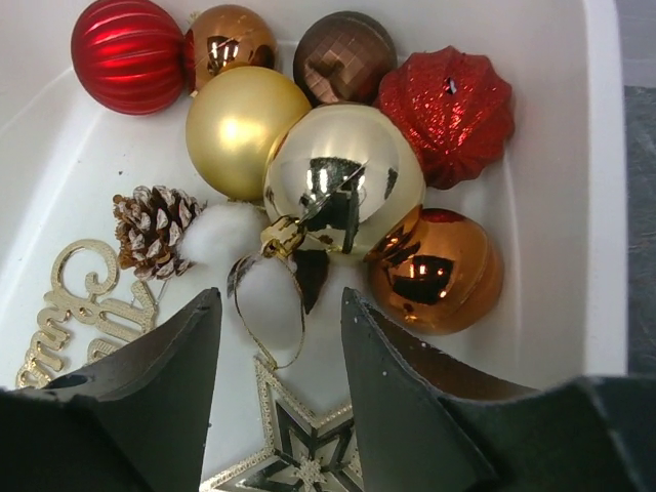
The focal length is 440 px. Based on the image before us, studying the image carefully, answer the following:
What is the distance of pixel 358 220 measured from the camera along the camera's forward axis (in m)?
0.145

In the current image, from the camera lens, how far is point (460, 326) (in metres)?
0.164

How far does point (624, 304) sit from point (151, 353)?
0.107 meters

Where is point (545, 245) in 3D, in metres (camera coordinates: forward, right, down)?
(0.141, 0.066, 0.000)

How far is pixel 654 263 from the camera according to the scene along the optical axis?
0.192 metres

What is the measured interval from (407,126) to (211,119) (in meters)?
0.077

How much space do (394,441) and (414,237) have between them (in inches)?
3.54

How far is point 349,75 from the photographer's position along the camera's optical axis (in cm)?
19.0

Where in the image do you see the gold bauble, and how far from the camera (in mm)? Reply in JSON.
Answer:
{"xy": [344, 179], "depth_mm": 141}

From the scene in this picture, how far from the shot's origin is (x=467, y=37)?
185mm

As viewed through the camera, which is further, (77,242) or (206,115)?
(77,242)

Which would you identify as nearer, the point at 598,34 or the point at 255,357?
the point at 598,34

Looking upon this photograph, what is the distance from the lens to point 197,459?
10.2 cm

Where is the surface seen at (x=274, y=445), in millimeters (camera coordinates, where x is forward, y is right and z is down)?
(175, -22, 80)

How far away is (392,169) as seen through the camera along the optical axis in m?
0.143

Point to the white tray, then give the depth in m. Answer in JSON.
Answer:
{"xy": [602, 205], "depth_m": 0.119}

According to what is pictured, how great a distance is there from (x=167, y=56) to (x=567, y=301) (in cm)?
19.7

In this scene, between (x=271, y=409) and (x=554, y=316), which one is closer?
(x=554, y=316)

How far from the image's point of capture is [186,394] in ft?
0.296
